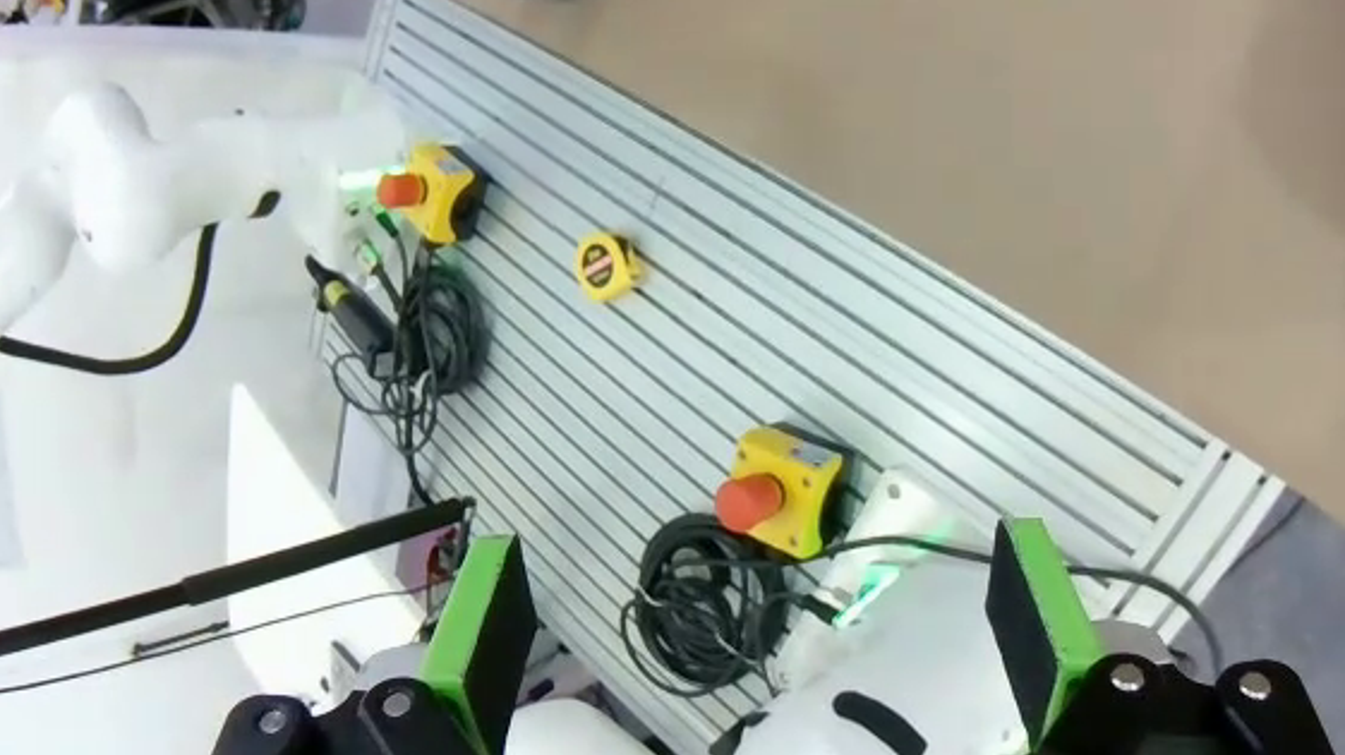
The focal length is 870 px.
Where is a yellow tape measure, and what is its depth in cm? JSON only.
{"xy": [607, 264], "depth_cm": 76.7}
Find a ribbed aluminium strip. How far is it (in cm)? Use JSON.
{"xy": [938, 379], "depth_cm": 61.3}
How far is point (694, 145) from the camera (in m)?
0.718
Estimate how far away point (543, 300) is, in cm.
85.0
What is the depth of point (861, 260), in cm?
63.8
